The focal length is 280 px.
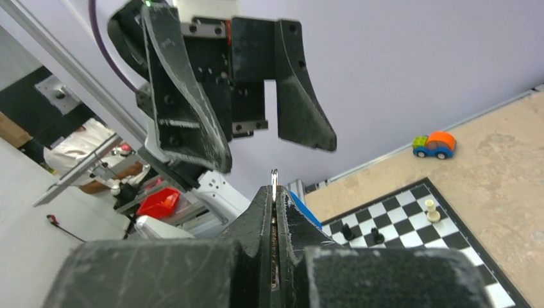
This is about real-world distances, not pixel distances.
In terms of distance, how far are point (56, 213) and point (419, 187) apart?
2.864 metres

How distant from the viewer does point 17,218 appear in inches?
83.23

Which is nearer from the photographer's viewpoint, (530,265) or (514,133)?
(530,265)

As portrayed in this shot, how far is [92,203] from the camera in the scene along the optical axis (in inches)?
107.37

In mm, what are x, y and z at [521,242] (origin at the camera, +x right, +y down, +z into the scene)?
(440, 153, 495)

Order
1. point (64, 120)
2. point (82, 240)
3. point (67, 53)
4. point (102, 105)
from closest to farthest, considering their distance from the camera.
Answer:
point (67, 53)
point (102, 105)
point (64, 120)
point (82, 240)

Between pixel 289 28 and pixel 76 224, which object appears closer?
pixel 289 28

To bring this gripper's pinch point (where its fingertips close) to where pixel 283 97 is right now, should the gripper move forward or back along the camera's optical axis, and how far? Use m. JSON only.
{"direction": "forward", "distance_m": 0.084}

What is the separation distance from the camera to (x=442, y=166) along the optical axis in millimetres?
692

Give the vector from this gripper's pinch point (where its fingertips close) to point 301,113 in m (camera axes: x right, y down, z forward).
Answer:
(0.020, -0.060, 0.067)

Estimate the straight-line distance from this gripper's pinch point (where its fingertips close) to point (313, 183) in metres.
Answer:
0.807

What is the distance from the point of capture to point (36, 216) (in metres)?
2.235

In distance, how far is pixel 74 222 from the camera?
2.490 m

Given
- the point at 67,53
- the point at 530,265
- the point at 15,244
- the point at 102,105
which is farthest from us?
the point at 15,244

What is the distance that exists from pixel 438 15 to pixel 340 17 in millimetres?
234

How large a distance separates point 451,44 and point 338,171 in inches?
18.21

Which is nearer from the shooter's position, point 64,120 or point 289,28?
point 289,28

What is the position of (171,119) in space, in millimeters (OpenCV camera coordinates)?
(-73, -27, 193)

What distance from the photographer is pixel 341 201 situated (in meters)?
0.779

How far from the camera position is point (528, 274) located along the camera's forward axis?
45.9cm

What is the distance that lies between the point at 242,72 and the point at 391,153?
72.5 centimetres

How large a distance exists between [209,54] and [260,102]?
0.061 metres

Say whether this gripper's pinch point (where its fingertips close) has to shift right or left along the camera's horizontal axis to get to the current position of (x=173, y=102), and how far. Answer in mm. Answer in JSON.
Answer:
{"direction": "left", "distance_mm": 71}

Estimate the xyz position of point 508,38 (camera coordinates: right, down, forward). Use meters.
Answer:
(0.574, -0.297, 0.683)

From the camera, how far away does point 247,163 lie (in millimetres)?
904

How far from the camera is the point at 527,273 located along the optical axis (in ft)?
1.513

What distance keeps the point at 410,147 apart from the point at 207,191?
0.579 meters
